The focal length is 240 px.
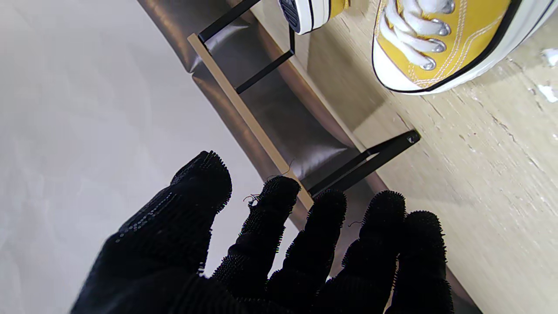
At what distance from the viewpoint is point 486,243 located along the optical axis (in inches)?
11.41

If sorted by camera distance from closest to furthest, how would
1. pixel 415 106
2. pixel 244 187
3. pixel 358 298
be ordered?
1. pixel 358 298
2. pixel 415 106
3. pixel 244 187

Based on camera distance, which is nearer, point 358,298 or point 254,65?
point 358,298

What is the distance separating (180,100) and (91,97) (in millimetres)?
225

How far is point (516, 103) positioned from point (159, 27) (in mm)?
718

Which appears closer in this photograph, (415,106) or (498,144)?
(498,144)

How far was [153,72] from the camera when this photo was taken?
606 mm

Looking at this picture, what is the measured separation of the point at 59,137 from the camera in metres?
0.587

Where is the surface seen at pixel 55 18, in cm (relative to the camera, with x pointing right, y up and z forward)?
(-55.9, 38.1, 60.0)

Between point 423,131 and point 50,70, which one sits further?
point 50,70

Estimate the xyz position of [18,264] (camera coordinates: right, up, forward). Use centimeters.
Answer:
(-61.1, -23.5, 55.9)

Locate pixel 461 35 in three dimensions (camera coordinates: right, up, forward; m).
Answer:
(0.089, 0.062, 0.111)

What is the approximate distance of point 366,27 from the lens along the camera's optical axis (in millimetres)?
252

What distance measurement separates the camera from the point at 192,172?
3.27 inches

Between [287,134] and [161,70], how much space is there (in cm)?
36.2

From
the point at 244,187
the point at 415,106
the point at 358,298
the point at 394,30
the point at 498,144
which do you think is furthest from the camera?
the point at 244,187

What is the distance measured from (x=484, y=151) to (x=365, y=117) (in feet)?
0.663

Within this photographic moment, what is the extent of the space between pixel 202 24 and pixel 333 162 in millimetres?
484

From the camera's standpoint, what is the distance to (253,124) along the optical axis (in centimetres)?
31.7

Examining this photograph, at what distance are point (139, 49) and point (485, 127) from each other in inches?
28.18

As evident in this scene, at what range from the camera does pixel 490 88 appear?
169 mm

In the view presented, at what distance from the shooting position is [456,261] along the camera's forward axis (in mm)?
401

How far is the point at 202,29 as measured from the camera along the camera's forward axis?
61.1cm
